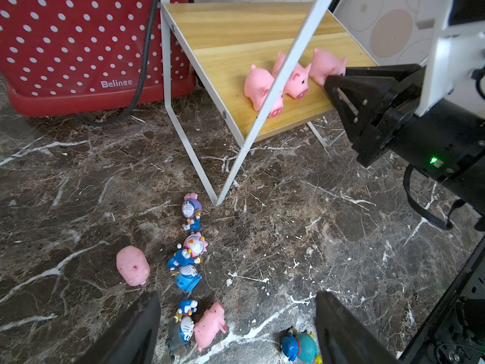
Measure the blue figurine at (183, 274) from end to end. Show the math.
True span ~ 3.0 cm
Opposite edges: (178, 267), (193, 287)
Apparent span = sqrt((193 - 178)**2 + (287 - 267)**2) = 25 px
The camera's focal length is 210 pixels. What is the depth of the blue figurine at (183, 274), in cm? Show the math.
Depth = focal length * true span / apparent span = 210 * 3.0 / 25 = 25.2 cm
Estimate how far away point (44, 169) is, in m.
0.29
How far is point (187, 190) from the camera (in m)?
0.33
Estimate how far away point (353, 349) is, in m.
0.06
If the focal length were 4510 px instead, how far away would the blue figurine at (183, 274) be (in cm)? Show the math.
Depth = focal length * true span / apparent span = 4510 * 3.0 / 25 = 541.2 cm
